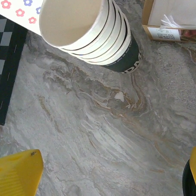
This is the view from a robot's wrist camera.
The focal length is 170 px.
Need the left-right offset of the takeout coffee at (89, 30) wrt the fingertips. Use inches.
Left: 1.0 inches
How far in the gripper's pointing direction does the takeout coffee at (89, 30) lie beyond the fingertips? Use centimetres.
Around 10.5 centimetres
